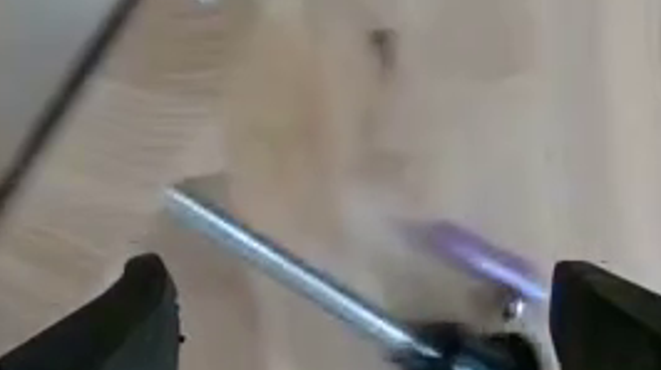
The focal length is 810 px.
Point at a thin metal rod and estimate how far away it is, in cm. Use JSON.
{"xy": [197, 214], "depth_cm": 33.5}
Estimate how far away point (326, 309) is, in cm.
34.1
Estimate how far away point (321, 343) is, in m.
0.343
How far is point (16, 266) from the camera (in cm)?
33.9
